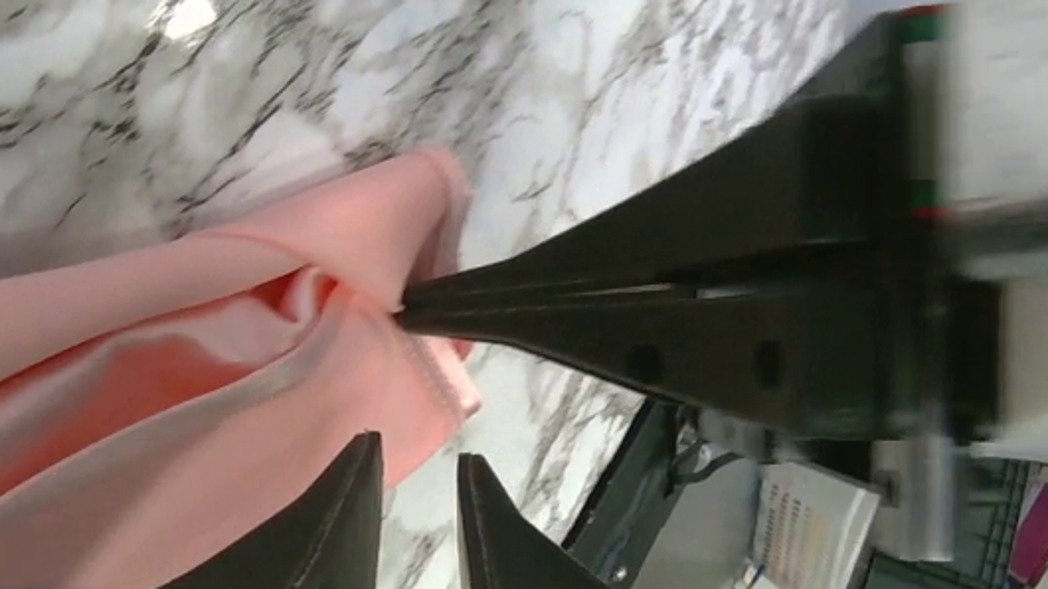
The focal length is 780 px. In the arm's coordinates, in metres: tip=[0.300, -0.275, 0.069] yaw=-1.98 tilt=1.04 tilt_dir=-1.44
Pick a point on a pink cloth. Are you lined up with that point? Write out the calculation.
Pink cloth: pixel (78, 429)
Where the gripper would land if lowered vertically: (277, 415)
Offset right in the picture ≈ -0.044 m
Offset up in the picture ≈ 0.015 m
Picture right, in the arm's axes = (cos(yaw), sin(yaw)) = (cos(-1.98), sin(-1.98)) = (-0.398, -0.917)
Picture up, in the arm's axes = (-sin(yaw), cos(yaw)) = (0.917, -0.398)
Move = offset right × picture right + offset up × picture up = -0.044 × (-0.398, -0.917) + 0.015 × (0.917, -0.398) = (0.031, 0.034) m
Target = tip + move = (0.300, -0.275) + (0.031, 0.034) = (0.331, -0.241) m
Length of the move = √(0.031² + 0.034²) = 0.046 m
Lined up (within 0.02 m)? 0.046 ≥ 0.02, so no
